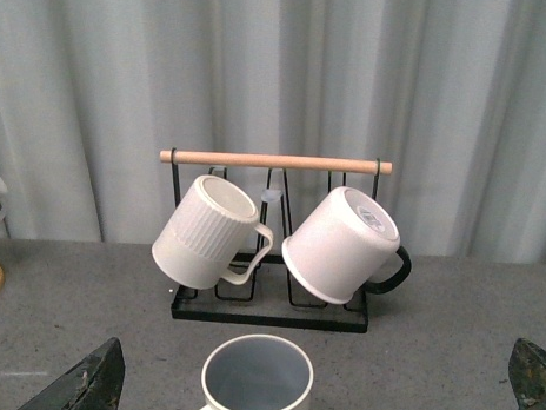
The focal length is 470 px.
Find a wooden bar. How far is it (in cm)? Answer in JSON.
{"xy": [182, 157], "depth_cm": 51.4}
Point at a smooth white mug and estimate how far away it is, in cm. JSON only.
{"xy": [347, 238], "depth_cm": 43.6}
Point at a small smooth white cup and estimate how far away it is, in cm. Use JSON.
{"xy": [257, 379], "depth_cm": 40.2}
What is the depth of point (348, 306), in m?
0.56
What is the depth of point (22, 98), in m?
0.57
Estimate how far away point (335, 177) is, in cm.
54.4
